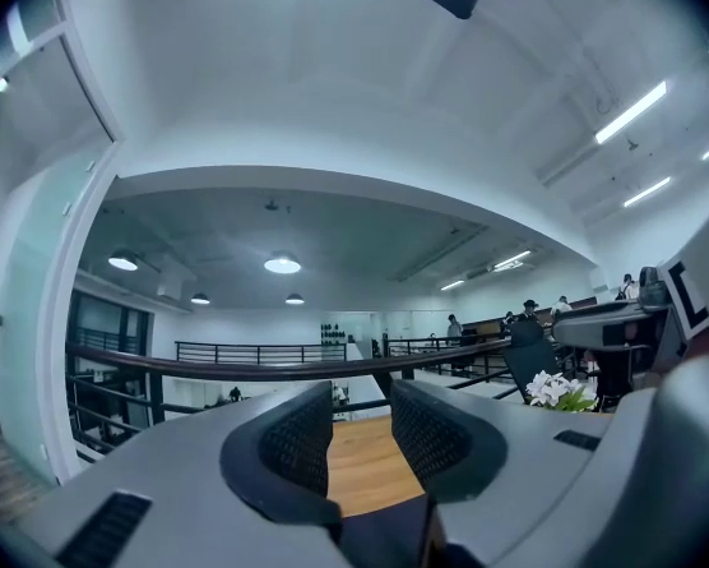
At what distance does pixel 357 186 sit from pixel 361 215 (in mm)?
2129

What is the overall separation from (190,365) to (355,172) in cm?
157.5

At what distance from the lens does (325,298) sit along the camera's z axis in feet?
19.78

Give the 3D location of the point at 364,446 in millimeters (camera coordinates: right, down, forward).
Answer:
(28, 519, 506)

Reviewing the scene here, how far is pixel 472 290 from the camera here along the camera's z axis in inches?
235.12

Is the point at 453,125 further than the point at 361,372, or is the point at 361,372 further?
the point at 453,125

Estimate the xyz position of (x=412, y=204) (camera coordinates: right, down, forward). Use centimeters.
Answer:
(50.3, -69.4, 157.6)

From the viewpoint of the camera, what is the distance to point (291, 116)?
1.32 metres

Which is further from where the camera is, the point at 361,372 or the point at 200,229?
the point at 200,229

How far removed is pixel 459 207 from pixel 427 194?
0.39 m

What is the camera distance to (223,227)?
3.30 meters

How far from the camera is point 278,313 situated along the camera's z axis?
5907 mm

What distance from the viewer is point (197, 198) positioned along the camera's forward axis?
2.54m

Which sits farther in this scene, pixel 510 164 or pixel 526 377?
pixel 510 164

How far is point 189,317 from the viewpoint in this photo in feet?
16.75

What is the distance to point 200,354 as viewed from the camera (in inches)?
200.40

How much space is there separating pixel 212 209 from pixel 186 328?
4554 mm
